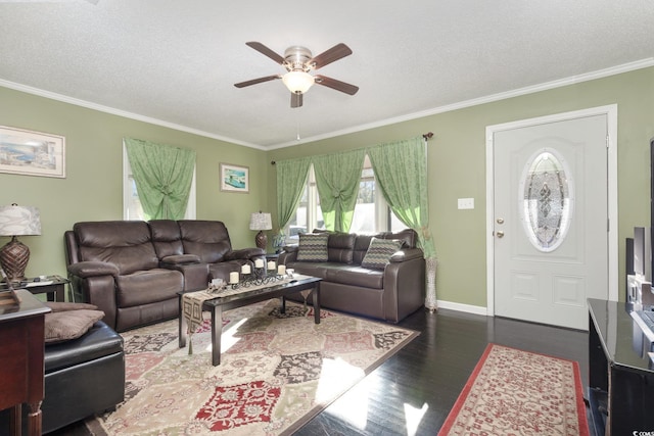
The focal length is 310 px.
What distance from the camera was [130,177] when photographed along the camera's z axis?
4.16 m

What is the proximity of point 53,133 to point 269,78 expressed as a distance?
2823 millimetres

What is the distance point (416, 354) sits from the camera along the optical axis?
2.51 metres

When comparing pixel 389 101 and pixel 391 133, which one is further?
pixel 391 133

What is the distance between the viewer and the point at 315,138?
17.1ft

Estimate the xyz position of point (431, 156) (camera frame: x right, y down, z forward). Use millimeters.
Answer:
(1353, -792, 3992)

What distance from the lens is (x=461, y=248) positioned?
12.3ft

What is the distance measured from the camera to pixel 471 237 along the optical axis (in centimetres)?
369

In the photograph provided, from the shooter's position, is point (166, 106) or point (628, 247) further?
point (166, 106)

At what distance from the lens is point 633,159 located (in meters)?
2.80

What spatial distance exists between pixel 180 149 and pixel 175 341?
2881 millimetres

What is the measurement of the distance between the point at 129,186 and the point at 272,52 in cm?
314

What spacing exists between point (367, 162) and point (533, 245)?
2.39 meters

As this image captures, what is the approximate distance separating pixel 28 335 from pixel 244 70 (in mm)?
2557

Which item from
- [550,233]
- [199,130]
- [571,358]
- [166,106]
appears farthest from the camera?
[199,130]

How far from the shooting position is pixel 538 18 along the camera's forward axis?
2.15 meters

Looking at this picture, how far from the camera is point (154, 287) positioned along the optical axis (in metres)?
3.23

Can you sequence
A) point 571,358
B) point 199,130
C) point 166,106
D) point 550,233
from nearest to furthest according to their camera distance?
point 571,358 < point 550,233 < point 166,106 < point 199,130

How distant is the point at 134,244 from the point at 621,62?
541 centimetres

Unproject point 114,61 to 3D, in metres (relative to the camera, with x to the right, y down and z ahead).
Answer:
(-1.87, -1.38, 2.72)

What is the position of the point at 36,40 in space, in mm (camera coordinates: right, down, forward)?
(-2239, -1370, 2381)

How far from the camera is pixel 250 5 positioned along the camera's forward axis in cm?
201

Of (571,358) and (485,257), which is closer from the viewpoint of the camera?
(571,358)
